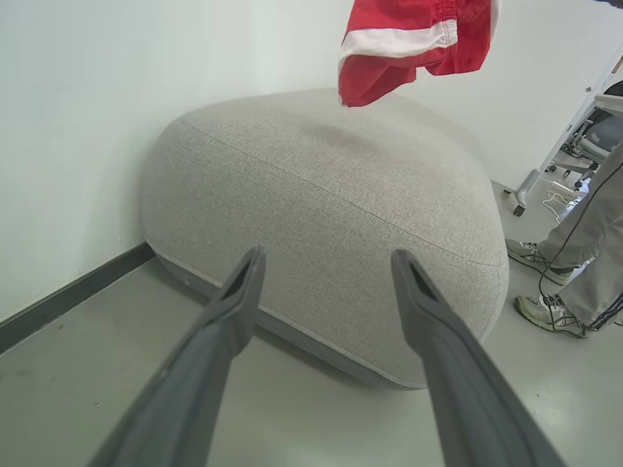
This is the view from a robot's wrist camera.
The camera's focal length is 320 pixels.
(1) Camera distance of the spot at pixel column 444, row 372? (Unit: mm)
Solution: It's 80 millimeters away.
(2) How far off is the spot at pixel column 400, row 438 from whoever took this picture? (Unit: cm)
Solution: Somewhere near 50.1 centimeters.
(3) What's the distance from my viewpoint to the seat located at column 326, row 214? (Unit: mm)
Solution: Around 412 millimeters.
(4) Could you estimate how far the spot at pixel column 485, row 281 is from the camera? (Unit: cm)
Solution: That's 38.8 centimeters.
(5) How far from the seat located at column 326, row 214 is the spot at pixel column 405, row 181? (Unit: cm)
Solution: Just about 14.0 centimeters.
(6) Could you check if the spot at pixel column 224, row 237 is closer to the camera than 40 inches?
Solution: Yes.
